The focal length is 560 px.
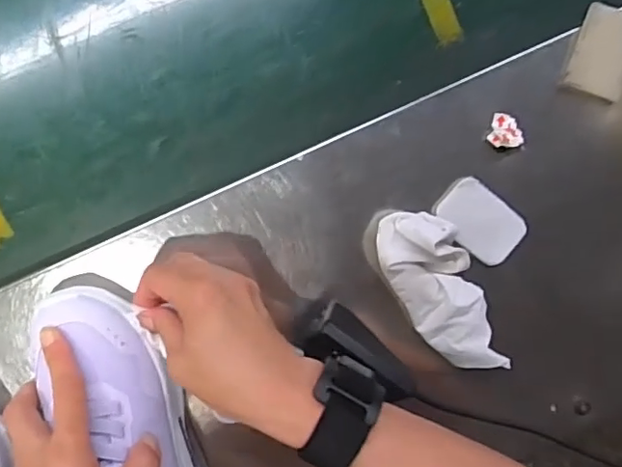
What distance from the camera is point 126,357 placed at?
13.04 inches

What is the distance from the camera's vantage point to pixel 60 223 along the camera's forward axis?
1.246ft

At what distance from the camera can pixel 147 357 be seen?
340 mm

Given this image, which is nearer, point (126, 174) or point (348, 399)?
point (348, 399)

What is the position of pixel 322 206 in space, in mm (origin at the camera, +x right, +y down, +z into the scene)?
(7, -18, 378)

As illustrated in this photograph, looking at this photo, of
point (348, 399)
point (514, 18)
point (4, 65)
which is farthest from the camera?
point (514, 18)

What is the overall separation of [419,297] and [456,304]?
24 mm

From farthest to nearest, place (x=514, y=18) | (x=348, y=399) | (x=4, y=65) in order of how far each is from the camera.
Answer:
(x=514, y=18) > (x=4, y=65) > (x=348, y=399)

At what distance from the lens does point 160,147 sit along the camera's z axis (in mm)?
386

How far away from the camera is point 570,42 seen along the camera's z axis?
0.395m

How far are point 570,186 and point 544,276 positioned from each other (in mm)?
67

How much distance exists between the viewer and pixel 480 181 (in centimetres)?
39.1

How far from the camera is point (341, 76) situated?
0.407 metres

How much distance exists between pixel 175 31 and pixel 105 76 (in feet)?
0.189

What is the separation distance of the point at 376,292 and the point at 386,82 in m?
0.150

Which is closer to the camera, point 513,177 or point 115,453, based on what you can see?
point 115,453

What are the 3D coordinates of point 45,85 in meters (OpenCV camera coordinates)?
(-0.182, -0.102, 0.370)

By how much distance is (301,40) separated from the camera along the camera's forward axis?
401 millimetres

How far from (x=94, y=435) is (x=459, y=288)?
0.244 metres

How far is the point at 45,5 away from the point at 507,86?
31.7 centimetres

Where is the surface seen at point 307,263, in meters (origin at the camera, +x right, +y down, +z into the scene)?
(-0.003, 0.021, 0.382)

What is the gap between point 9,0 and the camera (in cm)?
36.4

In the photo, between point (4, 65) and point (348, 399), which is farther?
point (4, 65)
